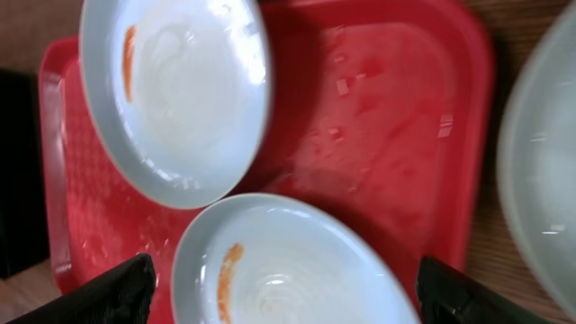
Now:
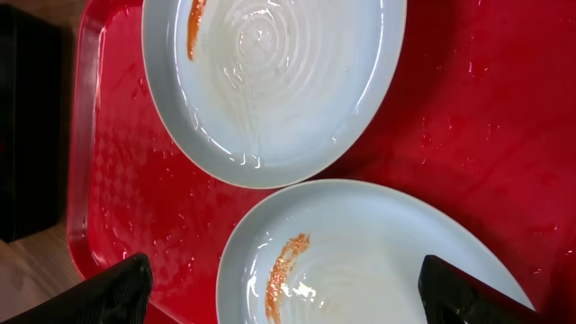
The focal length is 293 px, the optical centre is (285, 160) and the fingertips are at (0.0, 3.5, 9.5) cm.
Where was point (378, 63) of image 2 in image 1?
[261, 91]
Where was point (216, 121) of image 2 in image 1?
[158, 153]
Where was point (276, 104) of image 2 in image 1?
[200, 133]
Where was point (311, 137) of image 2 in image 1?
[230, 158]
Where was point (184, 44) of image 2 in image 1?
[121, 88]
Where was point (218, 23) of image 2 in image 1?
[144, 67]
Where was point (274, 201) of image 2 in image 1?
[206, 217]
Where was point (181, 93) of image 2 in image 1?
[126, 131]
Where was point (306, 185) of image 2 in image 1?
[229, 201]
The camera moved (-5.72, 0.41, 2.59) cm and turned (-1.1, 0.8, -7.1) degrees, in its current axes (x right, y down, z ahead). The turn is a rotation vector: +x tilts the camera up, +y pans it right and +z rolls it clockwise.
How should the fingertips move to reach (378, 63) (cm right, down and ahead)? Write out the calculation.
In image 1: (261, 91)
Lens distortion: small
With the camera's turn undone = (261, 91) rotated by (1.1, -0.8, 7.1) degrees = (266, 82)
Disparity in x = 266 − 378 = -112 px
Pixels from centre = 266 − 285 = -19 px
Depth = (focal length × move right − pixels from centre × move ahead) ÷ disparity = (293 × (-5.72) − (-19) × 2.59) ÷ (-112) = (-1675.96 − (-49.21)) ÷ (-112) = -1626.75 ÷ (-112) = 14.5 cm
Right of the camera = (x − centre x) × depth ÷ focal length = (378 − 285) × 14.5 ÷ 293 = 4.6 cm
Down from the camera = (y − centre y) × depth ÷ focal length = (63 − 160) × 14.5 ÷ 293 = -4.8 cm
From the fingertips = (right, down, depth) − fingertips = (4.6, -4.8, 14.5) − (0.0, 3.5, 9.5) = (4.6, -8.3, 5.0) cm
If I closed now, would that point be between the fingertips? no
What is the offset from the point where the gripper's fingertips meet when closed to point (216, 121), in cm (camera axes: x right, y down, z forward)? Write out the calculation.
In image 1: (158, 153)
Lens distortion: small
With the camera's turn undone = (158, 153) rotated by (1.1, -0.8, 7.1) degrees = (155, 131)
Disparity in x = 155 − 216 = -61 px
Pixels from centre = 155 − 285 = -130 px
Depth = (focal length × move right − pixels from centre × move ahead) ÷ disparity = (293 × (-5.72) − (-130) × 2.59) ÷ (-61) = (-1675.96 − (-336.7)) ÷ (-61) = -1339.26 ÷ (-61) = 22.0 cm
Right of the camera = (x − centre x) × depth ÷ focal length = (216 − 285) × 22.0 ÷ 293 = -5.2 cm
Down from the camera = (y − centre y) × depth ÷ focal length = (121 − 160) × 22.0 ÷ 293 = -2.9 cm
From the fingertips = (right, down, depth) − fingertips = (-5.2, -2.9, 22.0) − (0.0, 3.5, 9.5) = (-5.2, -6.4, 12.5) cm
If I closed now, would that point be between the fingertips? no
